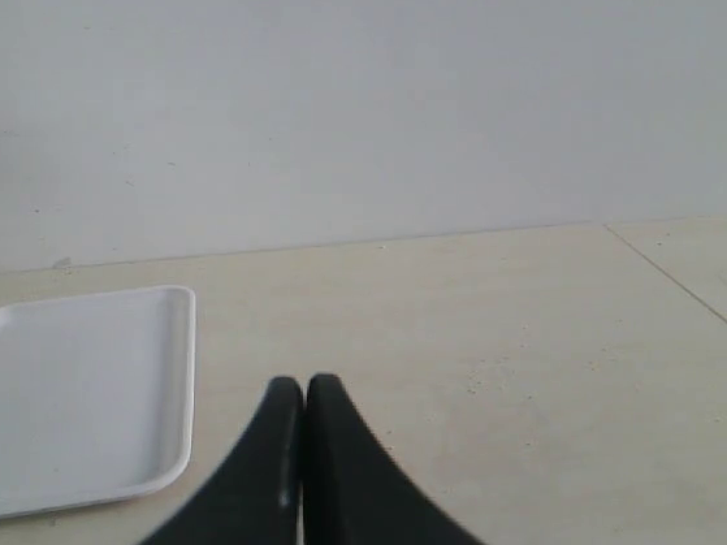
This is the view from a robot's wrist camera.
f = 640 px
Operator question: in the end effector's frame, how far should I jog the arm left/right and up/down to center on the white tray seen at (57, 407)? 17.8 centimetres to the left, 19.8 centimetres down
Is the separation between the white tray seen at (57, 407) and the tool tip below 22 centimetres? No
